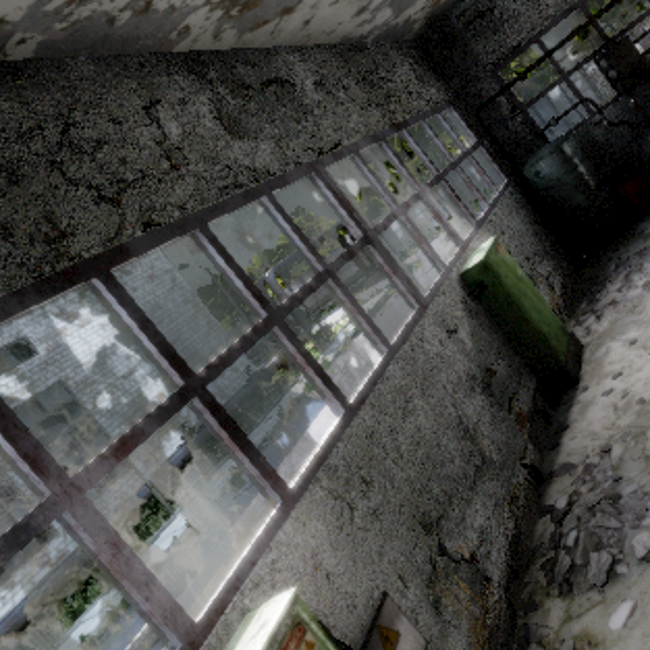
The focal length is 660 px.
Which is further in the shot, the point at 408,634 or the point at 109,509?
the point at 109,509

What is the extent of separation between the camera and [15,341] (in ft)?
108

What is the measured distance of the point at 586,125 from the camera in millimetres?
15139

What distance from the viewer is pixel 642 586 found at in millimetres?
5862

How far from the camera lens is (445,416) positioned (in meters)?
7.81

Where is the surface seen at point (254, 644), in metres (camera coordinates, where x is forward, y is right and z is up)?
(4.31, -0.36, -1.82)

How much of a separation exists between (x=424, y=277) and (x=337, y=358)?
6.52 metres

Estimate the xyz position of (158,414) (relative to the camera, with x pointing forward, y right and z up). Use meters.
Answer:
(5.17, -1.13, -0.59)

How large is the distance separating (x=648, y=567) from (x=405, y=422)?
2.67 meters

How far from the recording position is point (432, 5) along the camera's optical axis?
13.7 meters

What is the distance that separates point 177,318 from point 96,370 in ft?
20.7

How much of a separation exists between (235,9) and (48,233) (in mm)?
3915

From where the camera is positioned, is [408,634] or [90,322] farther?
[90,322]

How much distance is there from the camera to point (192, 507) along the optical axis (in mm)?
25194

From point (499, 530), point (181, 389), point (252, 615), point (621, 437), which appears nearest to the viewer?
point (252, 615)

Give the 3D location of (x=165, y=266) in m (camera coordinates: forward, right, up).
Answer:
(41.27, -9.07, 3.72)

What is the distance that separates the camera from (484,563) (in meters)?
6.93

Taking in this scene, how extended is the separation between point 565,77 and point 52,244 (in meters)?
13.6

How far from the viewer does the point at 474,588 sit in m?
6.62

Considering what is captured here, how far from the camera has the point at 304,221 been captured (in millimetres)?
60558

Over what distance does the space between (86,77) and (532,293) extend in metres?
7.41

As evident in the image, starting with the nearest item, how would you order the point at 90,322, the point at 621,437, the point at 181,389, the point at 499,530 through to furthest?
the point at 181,389, the point at 499,530, the point at 621,437, the point at 90,322
